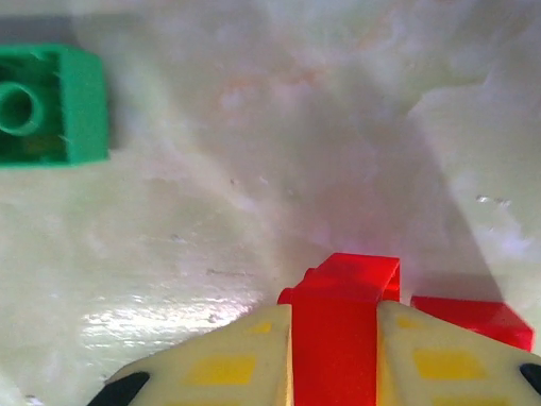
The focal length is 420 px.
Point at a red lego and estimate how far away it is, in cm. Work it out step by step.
Pixel: (491, 320)
Opposite edges: (432, 296), (533, 334)
Apparent span = sqrt((533 - 432)^2 + (334 - 296)^2) = 108 px
Physical span ≈ 3.0 cm
Distance from the camera = focal length * physical span / apparent span = 420 * 3.0 / 108 = 11.7 cm
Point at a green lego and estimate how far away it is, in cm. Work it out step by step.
Pixel: (45, 108)
Opposite edges: (45, 45), (45, 166)
Apparent span = 166 - 45 = 121 px
Physical span ≈ 3.1 cm
Distance from the camera = focal length * physical span / apparent span = 420 * 3.1 / 121 = 10.8 cm
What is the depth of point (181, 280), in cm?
13.4
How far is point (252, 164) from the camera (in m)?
0.13
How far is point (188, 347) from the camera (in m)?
0.07
